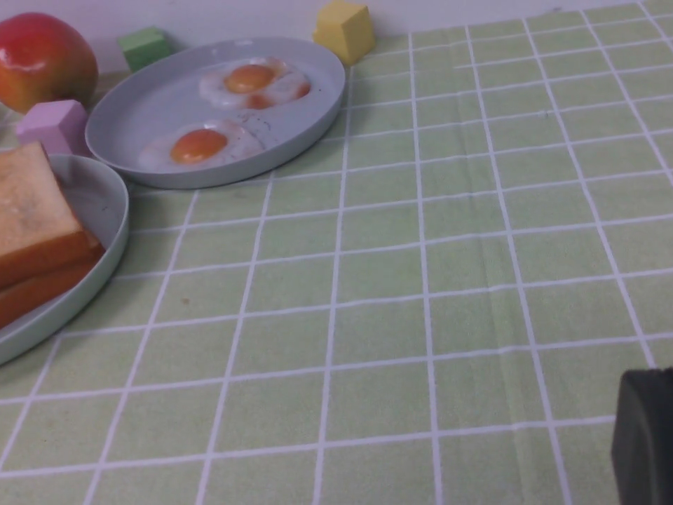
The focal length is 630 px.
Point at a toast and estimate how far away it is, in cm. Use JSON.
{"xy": [16, 233], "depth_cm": 33.4}
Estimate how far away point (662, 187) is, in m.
0.352
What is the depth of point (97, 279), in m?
0.344
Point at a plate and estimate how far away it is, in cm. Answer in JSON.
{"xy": [153, 104], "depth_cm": 49.2}
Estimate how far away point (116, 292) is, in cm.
35.3
